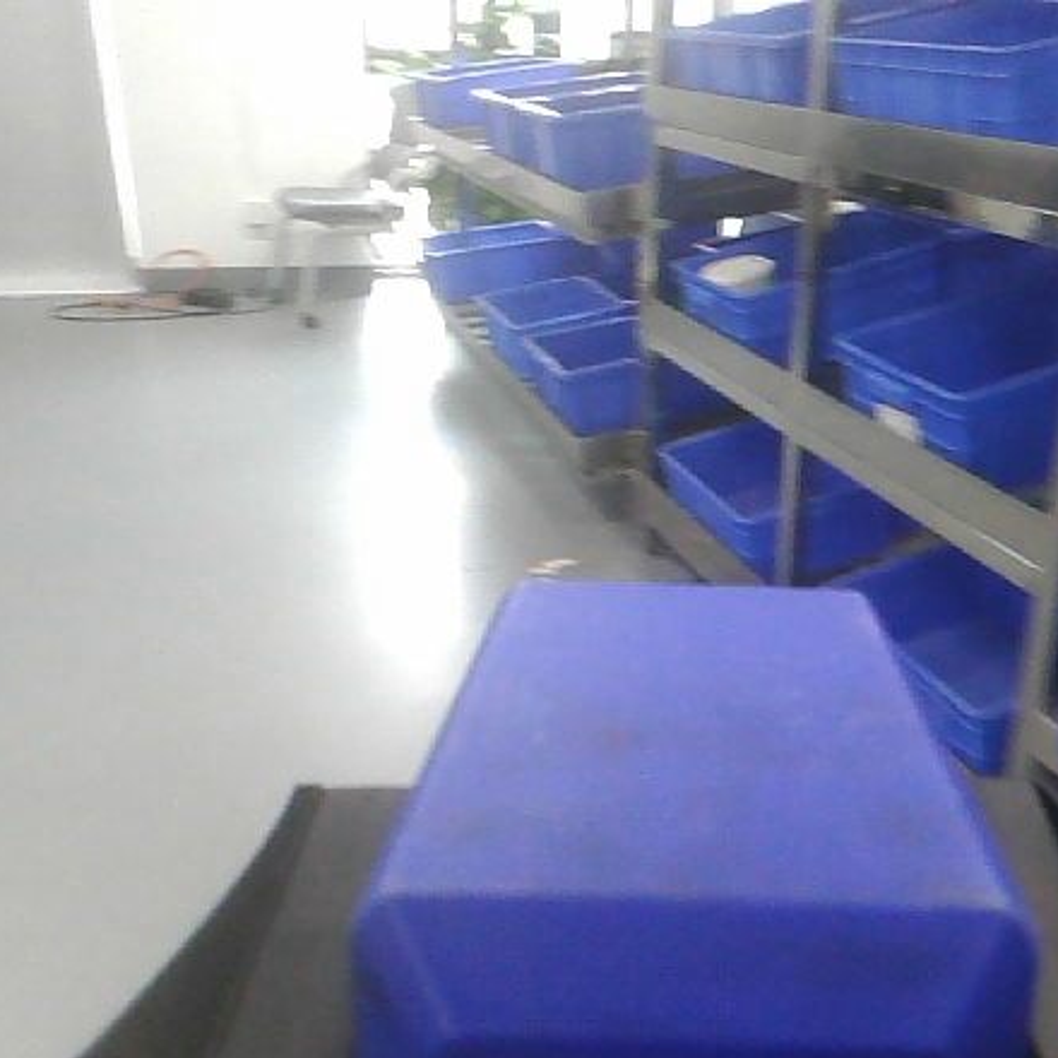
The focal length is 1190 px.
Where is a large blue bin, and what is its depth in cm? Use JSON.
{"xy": [691, 900], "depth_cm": 7.7}
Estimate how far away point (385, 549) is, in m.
2.69
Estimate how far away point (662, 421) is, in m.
2.56
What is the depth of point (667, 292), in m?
2.45
